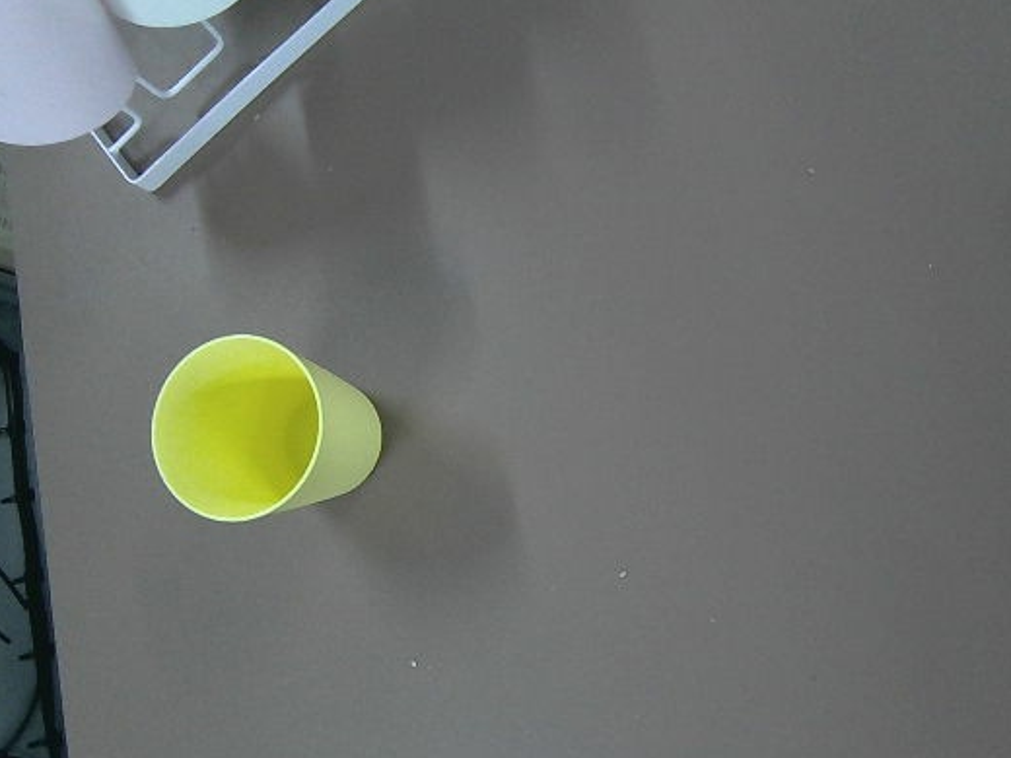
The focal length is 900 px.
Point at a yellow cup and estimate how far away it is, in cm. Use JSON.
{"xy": [257, 426], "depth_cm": 42.5}
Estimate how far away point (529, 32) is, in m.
0.455
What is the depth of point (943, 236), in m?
0.408
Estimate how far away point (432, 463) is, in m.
0.436
